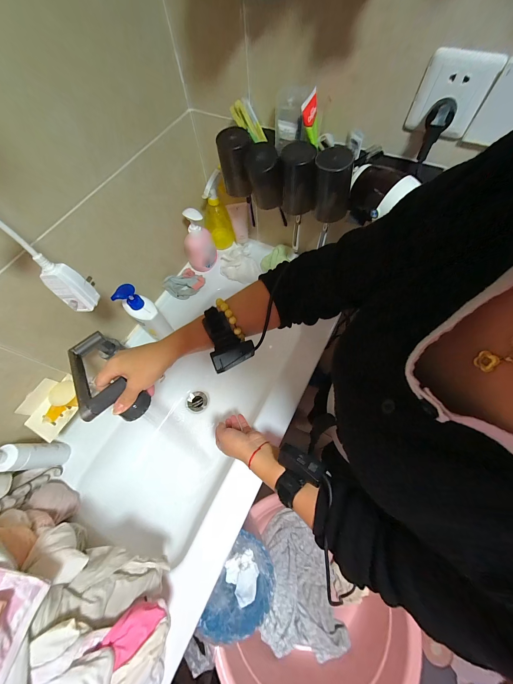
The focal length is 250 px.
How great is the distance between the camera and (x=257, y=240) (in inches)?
29.98

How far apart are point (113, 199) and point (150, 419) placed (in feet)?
1.69

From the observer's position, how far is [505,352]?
164mm

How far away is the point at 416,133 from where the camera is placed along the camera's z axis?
0.39 meters

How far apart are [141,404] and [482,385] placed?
1.393 ft

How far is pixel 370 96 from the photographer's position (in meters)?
0.39

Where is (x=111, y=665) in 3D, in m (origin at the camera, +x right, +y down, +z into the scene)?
(-0.182, 0.408, 0.310)

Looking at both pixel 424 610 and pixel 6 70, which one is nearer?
pixel 424 610

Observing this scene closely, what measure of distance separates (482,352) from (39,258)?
0.48 m

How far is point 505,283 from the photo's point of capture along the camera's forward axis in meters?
0.16

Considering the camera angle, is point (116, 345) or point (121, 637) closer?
point (121, 637)

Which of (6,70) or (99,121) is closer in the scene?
(6,70)

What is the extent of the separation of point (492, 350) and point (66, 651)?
55.3cm

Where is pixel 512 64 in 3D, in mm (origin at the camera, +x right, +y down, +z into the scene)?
(311, -338, 300)

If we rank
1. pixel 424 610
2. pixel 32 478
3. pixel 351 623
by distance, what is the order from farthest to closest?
pixel 351 623
pixel 32 478
pixel 424 610

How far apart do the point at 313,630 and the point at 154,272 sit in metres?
1.05

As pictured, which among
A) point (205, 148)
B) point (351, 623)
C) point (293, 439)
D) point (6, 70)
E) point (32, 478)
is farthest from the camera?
point (293, 439)

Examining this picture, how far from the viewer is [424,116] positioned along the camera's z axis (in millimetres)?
372

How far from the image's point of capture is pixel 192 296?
0.70 metres

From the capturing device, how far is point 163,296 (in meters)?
0.70

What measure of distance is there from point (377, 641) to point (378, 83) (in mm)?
1219

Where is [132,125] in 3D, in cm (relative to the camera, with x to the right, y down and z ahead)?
(-22.6, -39.5, 44.8)

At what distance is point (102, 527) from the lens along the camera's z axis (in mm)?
514
